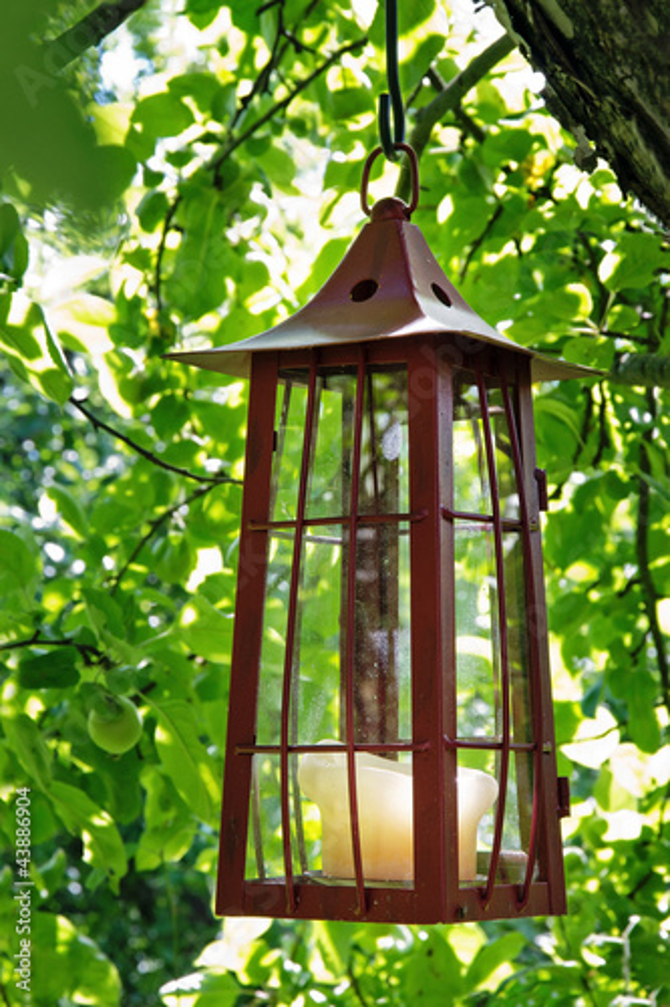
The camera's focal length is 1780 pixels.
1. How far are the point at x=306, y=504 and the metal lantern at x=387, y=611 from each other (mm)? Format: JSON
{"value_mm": 58}
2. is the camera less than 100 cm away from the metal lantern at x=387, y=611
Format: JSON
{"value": true}
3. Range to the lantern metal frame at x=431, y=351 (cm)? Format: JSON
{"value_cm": 75.2}
